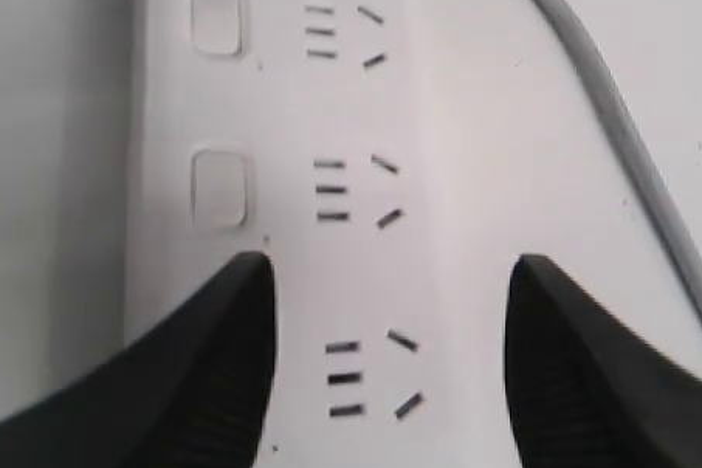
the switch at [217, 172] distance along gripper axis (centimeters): 5.4
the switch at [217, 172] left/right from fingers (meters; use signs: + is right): -0.037
